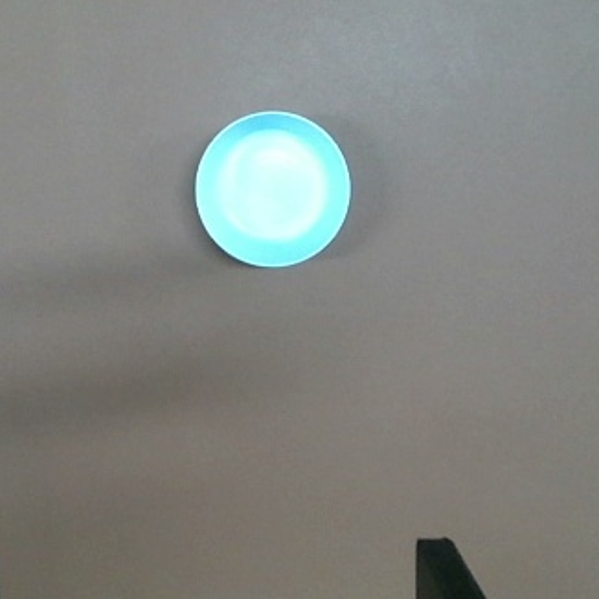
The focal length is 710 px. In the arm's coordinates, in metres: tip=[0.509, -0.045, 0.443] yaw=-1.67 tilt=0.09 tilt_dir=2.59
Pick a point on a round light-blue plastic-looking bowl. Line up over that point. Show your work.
Round light-blue plastic-looking bowl: at (272, 175)
Where the gripper would land: (256, 263)
Gap right in the picture ~ 0.015 m
Gap up in the picture ~ 0.072 m
Picture right, in the arm's axes = (cos(yaw), sin(yaw)) = (cos(-1.67), sin(-1.67)) = (-0.099, -0.995)
Picture up, in the arm's axes = (-sin(yaw), cos(yaw)) = (0.995, -0.099)
Move = gap right * picture right + gap up * picture up = 0.015 * (-0.099, -0.995) + 0.072 * (0.995, -0.099) = (0.070, -0.022) m
New position = tip + move = (0.509, -0.045) + (0.070, -0.022) = (0.579, -0.067) m
Distance to move = sqrt(0.070**2 + (-0.022)**2) = 0.073 m
Lined up before the move (within 0.02 m)? 0.073 >= 0.02, so no
